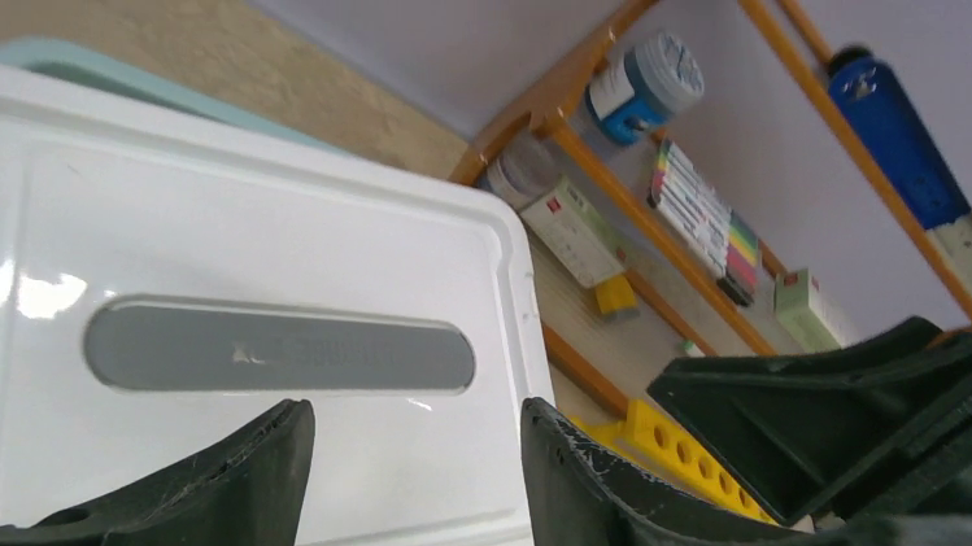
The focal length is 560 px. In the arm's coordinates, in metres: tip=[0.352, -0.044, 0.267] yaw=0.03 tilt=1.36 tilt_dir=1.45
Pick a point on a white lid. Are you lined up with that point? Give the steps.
White lid: at (78, 200)
Spot straight below the gripper: (291, 465)
Offset right in the image ≈ -0.093 m
Offset up in the image ≈ 0.083 m
Image right, in the arm's axes = (cos(yaw), sin(yaw)) = (cos(0.03), sin(0.03)) = (1.000, 0.030)
Image up, in the arm's axes = (-sin(yaw), cos(yaw)) = (-0.030, 1.000)
Move = offset right × image right + offset up × image up = -0.093 × (1.000, 0.030) + 0.083 × (-0.030, 1.000) = (-0.095, 0.080) m
Target = tip + move = (0.352, -0.044) + (-0.095, 0.080) = (0.257, 0.036) m
Length of the move = √((-0.095)² + 0.080²) = 0.124 m
Lined up (within 0.02 m)? 0.124 ≥ 0.02, so no
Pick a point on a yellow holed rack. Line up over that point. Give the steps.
Yellow holed rack: at (648, 437)
Spot straight below the gripper: (291, 465)
Offset right in the image ≈ 0.329 m
Offset up in the image ≈ 0.074 m
Image right, in the arm's axes = (cos(yaw), sin(yaw)) = (cos(0.03), sin(0.03)) = (1.000, 0.030)
Image up, in the arm's axes = (-sin(yaw), cos(yaw)) = (-0.030, 1.000)
Move = offset right × image right + offset up × image up = 0.329 × (1.000, 0.030) + 0.074 × (-0.030, 1.000) = (0.327, 0.084) m
Target = tip + move = (0.352, -0.044) + (0.327, 0.084) = (0.679, 0.040) m
Length of the move = √(0.327² + 0.084²) = 0.338 m
Lined up before moving (within 0.02 m)? 0.338 ≥ 0.02, so no
